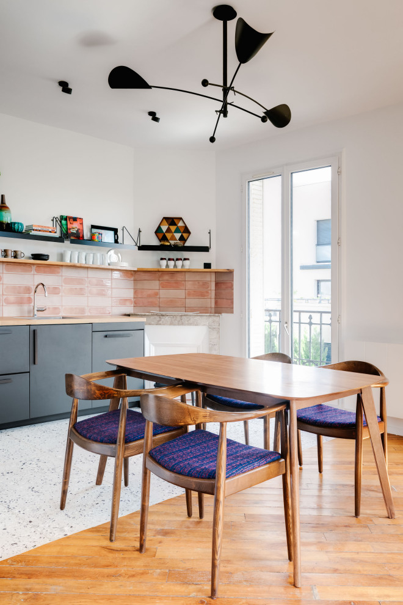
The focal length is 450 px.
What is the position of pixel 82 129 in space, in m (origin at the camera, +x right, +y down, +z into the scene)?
(-1.23, -1.79, 4.63)

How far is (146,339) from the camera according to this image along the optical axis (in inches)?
186

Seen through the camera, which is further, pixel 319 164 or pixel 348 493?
pixel 319 164

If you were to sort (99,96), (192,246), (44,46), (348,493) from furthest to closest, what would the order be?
(192,246)
(99,96)
(44,46)
(348,493)

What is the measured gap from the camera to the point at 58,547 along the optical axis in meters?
1.96

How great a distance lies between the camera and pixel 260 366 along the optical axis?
2.56 metres

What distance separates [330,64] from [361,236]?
1487mm

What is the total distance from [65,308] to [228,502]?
2.84m

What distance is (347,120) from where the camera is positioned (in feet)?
13.6

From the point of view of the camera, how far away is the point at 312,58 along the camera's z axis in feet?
10.3

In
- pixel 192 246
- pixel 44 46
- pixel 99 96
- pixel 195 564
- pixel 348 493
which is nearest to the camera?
pixel 195 564

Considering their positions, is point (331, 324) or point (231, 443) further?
point (331, 324)

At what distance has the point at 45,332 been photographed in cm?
386

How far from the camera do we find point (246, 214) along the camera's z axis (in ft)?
16.0

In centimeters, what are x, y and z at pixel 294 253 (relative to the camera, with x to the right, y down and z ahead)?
(94, -49, 454)

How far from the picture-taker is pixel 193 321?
482 centimetres

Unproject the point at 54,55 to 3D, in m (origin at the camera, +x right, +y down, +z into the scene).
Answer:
(-1.03, -1.73, 3.12)

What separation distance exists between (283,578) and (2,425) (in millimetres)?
2733

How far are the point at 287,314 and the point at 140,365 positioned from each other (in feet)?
7.85

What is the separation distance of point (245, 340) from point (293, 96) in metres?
2.44

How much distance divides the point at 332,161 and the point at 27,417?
3.59 m

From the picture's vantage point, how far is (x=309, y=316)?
14.4ft
